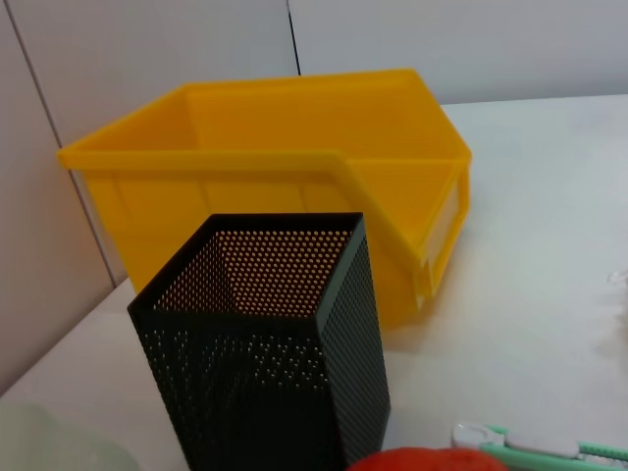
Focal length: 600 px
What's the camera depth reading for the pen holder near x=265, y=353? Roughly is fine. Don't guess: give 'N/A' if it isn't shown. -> roughly 0.20 m
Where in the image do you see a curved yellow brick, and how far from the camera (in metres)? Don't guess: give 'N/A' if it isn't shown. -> N/A
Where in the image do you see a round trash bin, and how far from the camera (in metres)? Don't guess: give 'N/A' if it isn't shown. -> N/A
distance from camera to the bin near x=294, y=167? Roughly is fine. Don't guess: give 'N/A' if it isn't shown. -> roughly 0.30 m
